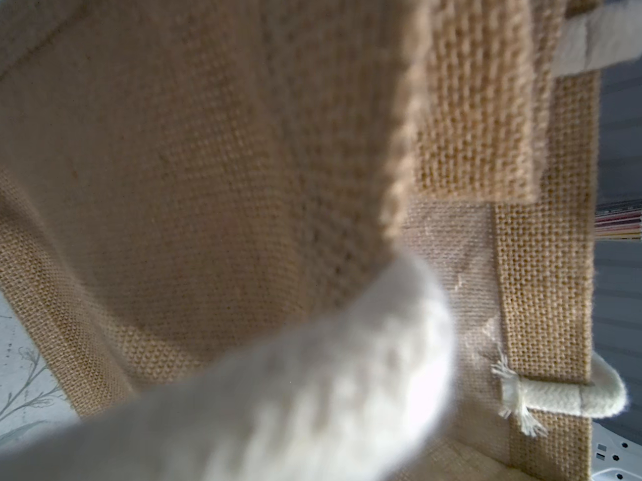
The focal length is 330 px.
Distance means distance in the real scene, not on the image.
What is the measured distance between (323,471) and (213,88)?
0.217 feet

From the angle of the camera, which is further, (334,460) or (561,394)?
(561,394)

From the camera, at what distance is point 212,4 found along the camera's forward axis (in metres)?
0.06

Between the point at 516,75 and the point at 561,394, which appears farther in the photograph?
the point at 561,394

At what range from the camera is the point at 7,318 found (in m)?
0.19

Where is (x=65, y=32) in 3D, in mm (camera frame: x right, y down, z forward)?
(-62, -47, 82)

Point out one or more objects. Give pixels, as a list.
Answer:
- white rope handle [250, 428]

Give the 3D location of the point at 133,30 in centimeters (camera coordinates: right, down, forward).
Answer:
(-3.9, -4.0, 7.0)

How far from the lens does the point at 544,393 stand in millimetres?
144

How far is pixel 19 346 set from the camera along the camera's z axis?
0.19 meters

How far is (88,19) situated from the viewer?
0.08 metres

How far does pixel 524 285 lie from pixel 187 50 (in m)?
0.14

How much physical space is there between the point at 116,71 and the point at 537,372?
0.588 feet

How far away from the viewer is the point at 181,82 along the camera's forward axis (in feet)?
0.22

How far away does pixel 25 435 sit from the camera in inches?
7.65

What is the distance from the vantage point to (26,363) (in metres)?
0.20
